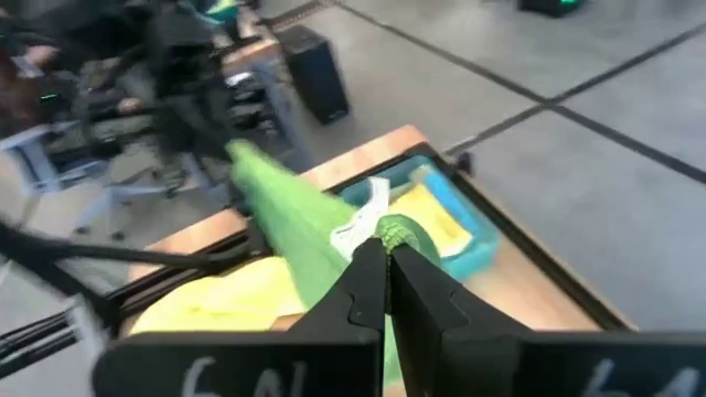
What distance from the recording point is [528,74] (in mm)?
2451

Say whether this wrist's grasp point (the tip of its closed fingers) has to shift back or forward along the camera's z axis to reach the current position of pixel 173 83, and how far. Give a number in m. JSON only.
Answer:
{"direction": "forward", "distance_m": 0.235}

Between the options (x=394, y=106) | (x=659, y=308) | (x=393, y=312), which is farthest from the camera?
(x=394, y=106)

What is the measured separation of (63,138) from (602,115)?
2973mm

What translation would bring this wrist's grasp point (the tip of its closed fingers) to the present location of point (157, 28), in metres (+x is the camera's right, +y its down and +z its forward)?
(-0.194, -0.181, 0.231)

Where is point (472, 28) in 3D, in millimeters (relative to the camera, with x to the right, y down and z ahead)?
(1105, -1527, 3203)

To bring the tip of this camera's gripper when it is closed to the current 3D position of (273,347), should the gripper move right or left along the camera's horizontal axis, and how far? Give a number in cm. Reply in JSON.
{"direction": "left", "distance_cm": 1.8}

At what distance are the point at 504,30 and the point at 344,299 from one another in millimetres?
3520

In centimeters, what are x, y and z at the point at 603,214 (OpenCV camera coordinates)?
(110.2, 6.9, 154.3)

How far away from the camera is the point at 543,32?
280.6cm

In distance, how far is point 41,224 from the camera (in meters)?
2.546

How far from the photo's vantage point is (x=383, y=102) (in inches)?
106.06

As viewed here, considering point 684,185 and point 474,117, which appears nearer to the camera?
point 684,185

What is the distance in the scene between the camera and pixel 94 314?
2.186ft

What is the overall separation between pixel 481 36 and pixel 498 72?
65.6cm

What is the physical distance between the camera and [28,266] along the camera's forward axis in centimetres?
56.9

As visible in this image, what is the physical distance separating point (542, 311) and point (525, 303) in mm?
23

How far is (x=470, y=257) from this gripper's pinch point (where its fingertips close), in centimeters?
48.4

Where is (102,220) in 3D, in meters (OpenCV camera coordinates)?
(-1.707, 0.148, 2.463)

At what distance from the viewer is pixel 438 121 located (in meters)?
2.335

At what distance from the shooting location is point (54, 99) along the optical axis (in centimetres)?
182.6

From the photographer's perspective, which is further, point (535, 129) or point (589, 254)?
point (535, 129)

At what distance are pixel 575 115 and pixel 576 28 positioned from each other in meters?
1.159

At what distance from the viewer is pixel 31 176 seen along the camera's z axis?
194.1cm

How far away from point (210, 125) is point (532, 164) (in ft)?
6.111

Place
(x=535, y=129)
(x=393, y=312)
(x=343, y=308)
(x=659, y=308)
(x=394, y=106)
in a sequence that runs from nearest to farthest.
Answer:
(x=343, y=308), (x=393, y=312), (x=659, y=308), (x=535, y=129), (x=394, y=106)

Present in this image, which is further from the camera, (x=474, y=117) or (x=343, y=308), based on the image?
(x=474, y=117)
